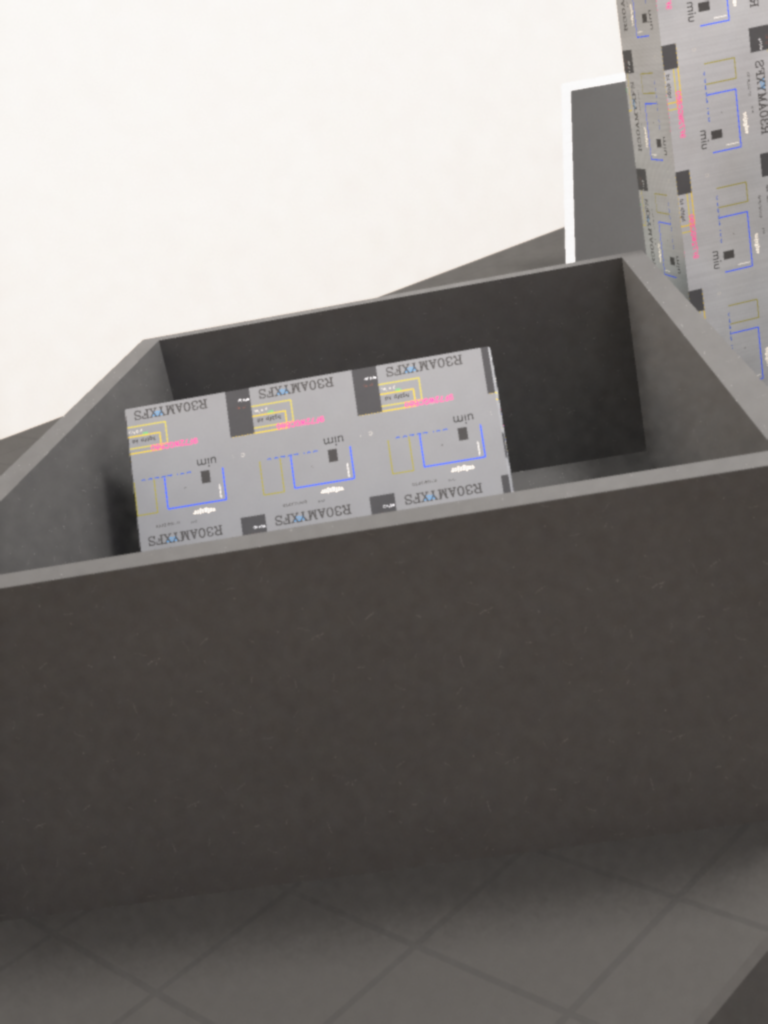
the box @ x=318, y=449 z distance from camera:
60.5 centimeters
depth reading for the spot at x=186, y=281:
325.5 centimeters
camera range to the spot at x=14, y=560:
50.6 centimeters
the spot at x=169, y=63 distance to camera:
315.4 centimeters
range to the spot at x=278, y=375:
77.7 centimeters
depth at the spot at x=3, y=673:
41.6 centimeters
